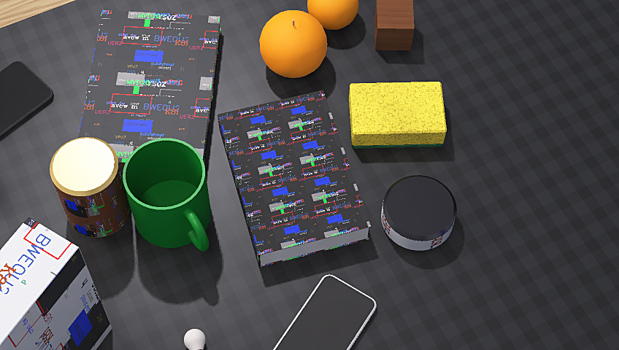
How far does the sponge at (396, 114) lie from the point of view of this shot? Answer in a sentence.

The image puts the sponge at (396, 114) at a depth of 4.1 feet.

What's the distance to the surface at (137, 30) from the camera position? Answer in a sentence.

In camera coordinates, the surface at (137, 30) has a depth of 4.4 feet.

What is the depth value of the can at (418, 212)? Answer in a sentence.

The can at (418, 212) sits 3.9 feet from the camera.

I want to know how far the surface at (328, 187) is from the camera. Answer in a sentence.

As far as I can tell, the surface at (328, 187) is 4.0 feet from the camera.

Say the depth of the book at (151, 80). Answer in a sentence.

The range from the camera to the book at (151, 80) is 4.2 feet.

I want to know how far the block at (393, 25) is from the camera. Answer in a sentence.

Seen from the camera, the block at (393, 25) lies at a depth of 4.3 feet.

